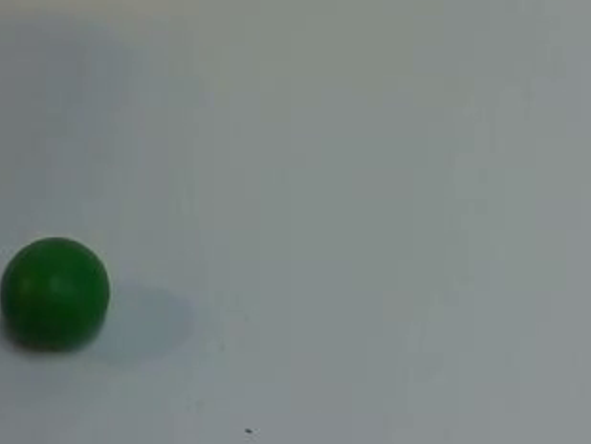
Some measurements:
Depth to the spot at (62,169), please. 551 mm
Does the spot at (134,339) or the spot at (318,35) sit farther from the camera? the spot at (318,35)
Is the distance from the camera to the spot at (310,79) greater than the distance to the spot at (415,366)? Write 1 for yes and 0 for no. 1
